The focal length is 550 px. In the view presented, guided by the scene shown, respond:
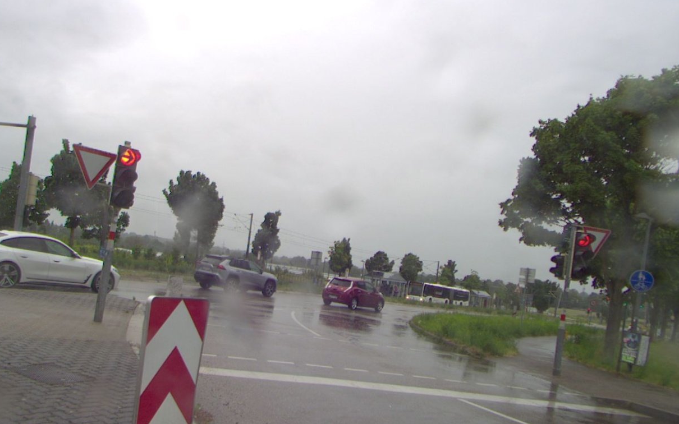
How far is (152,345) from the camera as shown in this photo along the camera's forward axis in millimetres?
8839

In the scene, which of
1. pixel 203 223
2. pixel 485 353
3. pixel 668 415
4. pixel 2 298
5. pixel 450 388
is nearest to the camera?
pixel 450 388

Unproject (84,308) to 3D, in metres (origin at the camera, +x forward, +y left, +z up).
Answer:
(11.62, 5.64, -2.05)

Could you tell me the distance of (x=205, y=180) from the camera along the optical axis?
50952 mm

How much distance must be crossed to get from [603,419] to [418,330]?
40.2 feet

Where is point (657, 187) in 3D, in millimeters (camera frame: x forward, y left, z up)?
(17768, -9430, 646)

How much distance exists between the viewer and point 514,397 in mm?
9808

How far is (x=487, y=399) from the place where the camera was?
29.9 ft

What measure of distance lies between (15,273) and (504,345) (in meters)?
14.4

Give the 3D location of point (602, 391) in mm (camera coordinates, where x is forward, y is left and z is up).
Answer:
(12352, -5671, -3773)

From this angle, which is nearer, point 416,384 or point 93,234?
point 416,384

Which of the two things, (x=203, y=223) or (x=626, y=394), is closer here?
(x=626, y=394)

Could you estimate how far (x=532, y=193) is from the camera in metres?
20.1

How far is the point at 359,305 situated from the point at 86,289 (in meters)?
15.9

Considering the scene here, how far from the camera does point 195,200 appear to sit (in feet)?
163

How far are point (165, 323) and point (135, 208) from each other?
281cm

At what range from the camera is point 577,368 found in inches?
652

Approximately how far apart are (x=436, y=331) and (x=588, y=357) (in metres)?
5.02

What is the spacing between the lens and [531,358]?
686 inches

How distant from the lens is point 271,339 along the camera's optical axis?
12033 mm

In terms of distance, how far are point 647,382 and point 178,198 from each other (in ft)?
135

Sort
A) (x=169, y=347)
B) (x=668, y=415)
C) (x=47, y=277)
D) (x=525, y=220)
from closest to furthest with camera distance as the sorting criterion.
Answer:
(x=169, y=347), (x=668, y=415), (x=47, y=277), (x=525, y=220)

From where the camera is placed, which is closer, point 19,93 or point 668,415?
point 19,93
